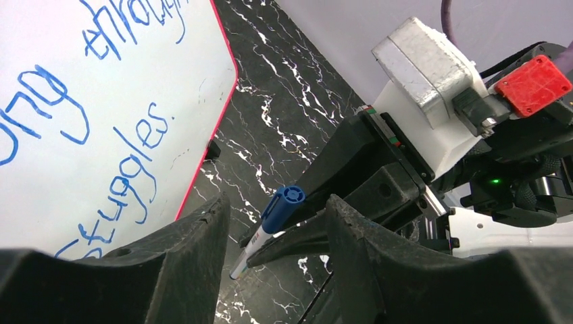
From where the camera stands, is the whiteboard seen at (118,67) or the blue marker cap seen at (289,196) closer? blue marker cap
